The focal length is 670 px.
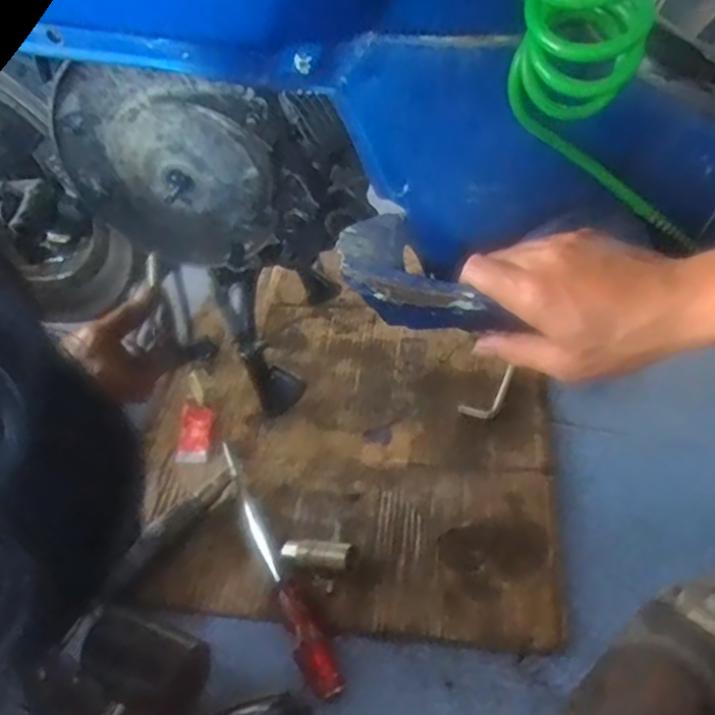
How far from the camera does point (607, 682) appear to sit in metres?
0.311

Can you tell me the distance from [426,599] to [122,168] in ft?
1.423

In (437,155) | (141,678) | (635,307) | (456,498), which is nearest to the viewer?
(635,307)

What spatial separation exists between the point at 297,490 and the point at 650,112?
0.453 meters

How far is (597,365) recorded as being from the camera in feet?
1.242

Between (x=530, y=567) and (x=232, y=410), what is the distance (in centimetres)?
35.8

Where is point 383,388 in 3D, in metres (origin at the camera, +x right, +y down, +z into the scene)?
(0.030, 0.035, 0.763)

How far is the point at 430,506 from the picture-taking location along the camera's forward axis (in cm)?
64.7

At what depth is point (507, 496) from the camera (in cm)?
64.6

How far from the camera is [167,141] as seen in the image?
19.19 inches

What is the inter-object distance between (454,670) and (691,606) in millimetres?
274

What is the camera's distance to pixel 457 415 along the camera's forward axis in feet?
2.361

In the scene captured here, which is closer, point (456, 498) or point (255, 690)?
point (255, 690)

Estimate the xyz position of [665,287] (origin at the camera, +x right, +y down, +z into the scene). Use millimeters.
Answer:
(168, -38, 364)

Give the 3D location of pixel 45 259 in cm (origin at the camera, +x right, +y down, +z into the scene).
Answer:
(-36.4, -11.5, 78.1)

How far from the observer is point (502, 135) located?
433mm

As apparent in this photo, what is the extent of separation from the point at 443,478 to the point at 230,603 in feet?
0.765

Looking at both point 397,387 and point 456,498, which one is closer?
point 456,498

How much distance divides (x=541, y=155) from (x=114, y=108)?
0.305 metres

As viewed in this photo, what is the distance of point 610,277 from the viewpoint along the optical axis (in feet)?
1.228

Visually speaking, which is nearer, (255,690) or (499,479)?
(255,690)

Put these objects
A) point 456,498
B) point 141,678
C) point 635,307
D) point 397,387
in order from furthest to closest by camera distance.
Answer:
1. point 397,387
2. point 456,498
3. point 141,678
4. point 635,307

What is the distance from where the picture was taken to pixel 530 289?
38.2 centimetres
